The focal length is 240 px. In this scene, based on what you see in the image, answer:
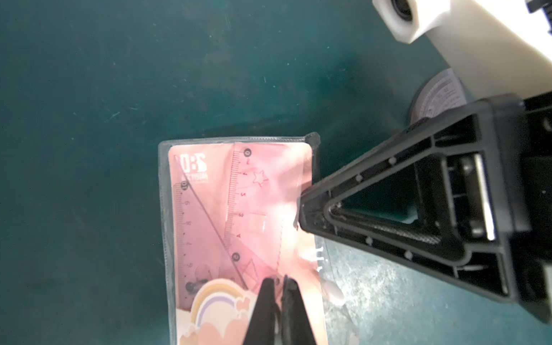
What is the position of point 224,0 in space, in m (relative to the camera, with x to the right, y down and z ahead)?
(-0.031, -0.098, 0.142)

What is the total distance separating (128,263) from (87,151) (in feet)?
0.192

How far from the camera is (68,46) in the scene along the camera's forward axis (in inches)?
5.02

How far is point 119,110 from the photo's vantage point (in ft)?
0.426

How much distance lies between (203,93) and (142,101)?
33 millimetres

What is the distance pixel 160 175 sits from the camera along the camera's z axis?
13.1 centimetres

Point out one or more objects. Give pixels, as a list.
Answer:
- see-through ruler (238, 190)

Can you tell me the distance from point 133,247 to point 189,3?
132 mm

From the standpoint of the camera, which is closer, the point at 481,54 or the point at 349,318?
the point at 481,54

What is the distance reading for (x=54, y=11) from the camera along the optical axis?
0.127 metres

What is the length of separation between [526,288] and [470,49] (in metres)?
0.078

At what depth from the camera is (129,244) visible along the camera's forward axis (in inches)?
5.00

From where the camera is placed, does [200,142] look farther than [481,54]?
Yes

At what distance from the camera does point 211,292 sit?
122mm

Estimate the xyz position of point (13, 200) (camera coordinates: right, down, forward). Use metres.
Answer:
(-0.129, 0.012, 0.120)

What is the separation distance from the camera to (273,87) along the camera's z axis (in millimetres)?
144

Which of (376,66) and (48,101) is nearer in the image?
(48,101)

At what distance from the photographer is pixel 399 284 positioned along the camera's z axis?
0.149 metres
